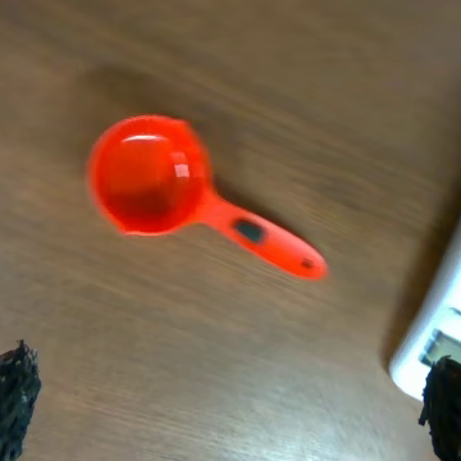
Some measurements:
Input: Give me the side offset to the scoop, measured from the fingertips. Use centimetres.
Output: left 4.5 cm
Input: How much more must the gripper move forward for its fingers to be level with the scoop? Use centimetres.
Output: 14.4 cm
